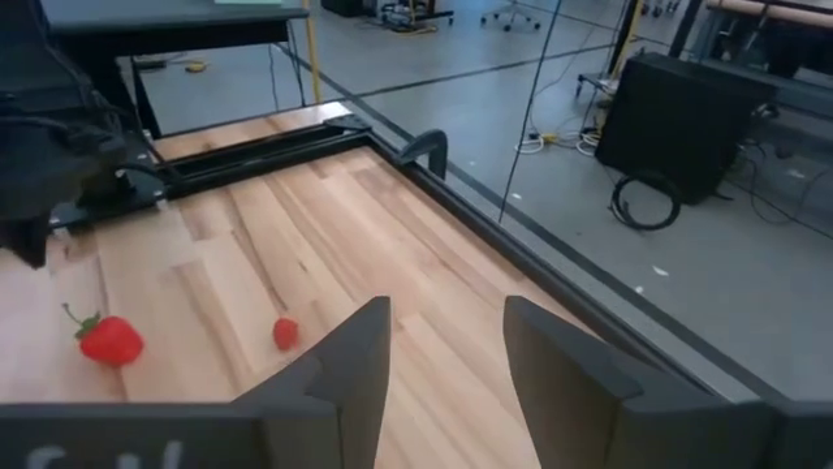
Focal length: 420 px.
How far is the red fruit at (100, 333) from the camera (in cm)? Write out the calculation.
True size ≈ 3.5 cm
Endpoints: (94, 360), (104, 318)
Size in the image = √((104 − 94)² + (360 − 318)²) = 43 px
Distance from the camera = focal length × true size ÷ size in the image = 420 × 3.5 ÷ 43 = 34.2 cm
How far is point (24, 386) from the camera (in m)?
0.344
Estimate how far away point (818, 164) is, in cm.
236.7
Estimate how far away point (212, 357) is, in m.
0.372
